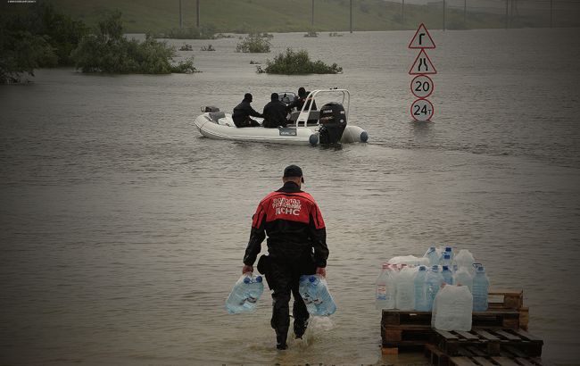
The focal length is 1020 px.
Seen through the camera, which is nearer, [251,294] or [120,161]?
[251,294]

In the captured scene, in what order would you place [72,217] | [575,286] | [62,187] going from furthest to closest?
[62,187] > [72,217] > [575,286]

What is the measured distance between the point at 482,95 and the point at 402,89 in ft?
25.1

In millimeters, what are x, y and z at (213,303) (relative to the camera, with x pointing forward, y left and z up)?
(11625, 873, -1373)

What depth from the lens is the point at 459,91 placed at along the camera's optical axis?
2299 inches

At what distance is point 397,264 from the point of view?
10.1m

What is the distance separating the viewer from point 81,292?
1222cm

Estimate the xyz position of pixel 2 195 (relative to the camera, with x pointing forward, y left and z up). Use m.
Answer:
(20.08, 5.69, -0.26)

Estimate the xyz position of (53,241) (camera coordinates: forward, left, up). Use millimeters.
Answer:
(15422, 3596, -887)

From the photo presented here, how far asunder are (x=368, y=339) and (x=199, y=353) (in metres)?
1.69

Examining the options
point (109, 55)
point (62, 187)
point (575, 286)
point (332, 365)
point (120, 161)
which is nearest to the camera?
point (332, 365)

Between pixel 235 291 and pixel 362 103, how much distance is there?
125 feet

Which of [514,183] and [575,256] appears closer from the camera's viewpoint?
[575,256]

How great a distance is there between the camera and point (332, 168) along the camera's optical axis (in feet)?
78.3

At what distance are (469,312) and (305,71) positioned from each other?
65426 mm

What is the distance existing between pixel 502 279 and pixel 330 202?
6.60 metres

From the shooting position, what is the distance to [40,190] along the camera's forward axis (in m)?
20.8

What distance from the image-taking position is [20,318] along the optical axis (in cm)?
1117

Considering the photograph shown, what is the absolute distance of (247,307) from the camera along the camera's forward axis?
983 cm

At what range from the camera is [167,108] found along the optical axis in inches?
1736

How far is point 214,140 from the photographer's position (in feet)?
98.0

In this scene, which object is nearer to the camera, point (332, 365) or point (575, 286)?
point (332, 365)

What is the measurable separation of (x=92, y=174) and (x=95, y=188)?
7.95ft
